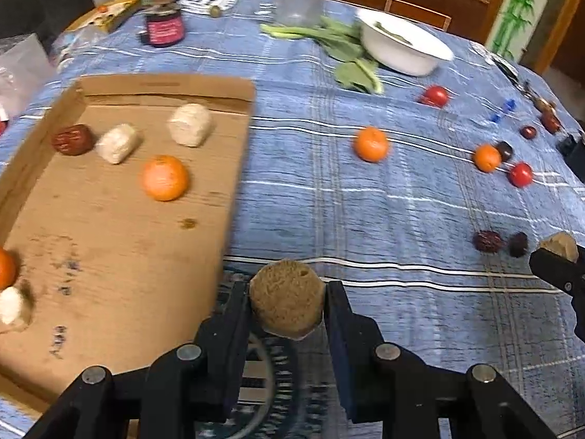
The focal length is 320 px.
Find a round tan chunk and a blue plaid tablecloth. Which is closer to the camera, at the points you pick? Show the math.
Round tan chunk: pixel (286, 305), depth ~ 10.5 cm
Blue plaid tablecloth: pixel (342, 210), depth ~ 25.0 cm
Comparison: 10.5 < 25.0
Closer: round tan chunk
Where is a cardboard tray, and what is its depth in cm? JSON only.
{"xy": [102, 252], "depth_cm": 20.2}
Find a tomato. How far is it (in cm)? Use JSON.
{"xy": [521, 173], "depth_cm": 28.7}
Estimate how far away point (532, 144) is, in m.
0.365
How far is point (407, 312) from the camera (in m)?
0.204
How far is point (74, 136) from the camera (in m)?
0.238
